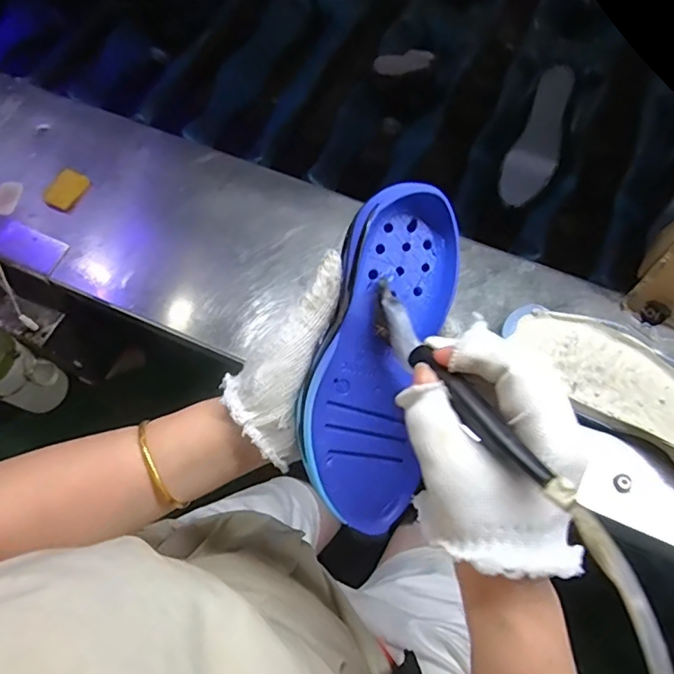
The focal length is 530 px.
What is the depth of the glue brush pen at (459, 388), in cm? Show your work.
Opposite edges: (378, 296), (573, 514)
Actual size parallel to the image plane ≈ 15.4 cm
Size in the image = √((573 - 378)² + (514 - 296)²) = 292 px
Depth = focal length · actual size / size in the image = 530 · 15.4 / 292 = 28.0 cm
